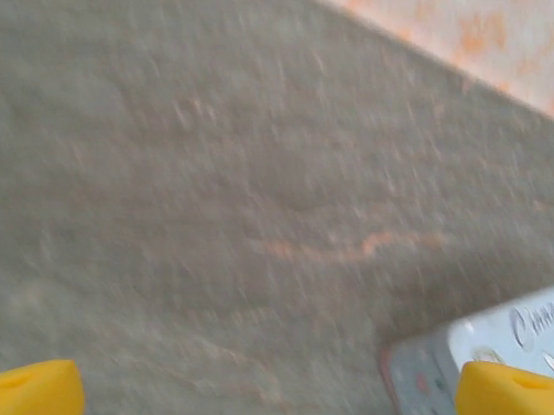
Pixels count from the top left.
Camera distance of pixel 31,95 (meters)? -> 0.30 meters
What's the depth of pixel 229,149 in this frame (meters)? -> 0.34 meters
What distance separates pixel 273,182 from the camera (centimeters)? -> 34 centimeters
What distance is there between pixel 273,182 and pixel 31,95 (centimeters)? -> 19 centimeters
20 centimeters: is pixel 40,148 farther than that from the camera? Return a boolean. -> true
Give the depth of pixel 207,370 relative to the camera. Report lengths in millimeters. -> 258 millimeters
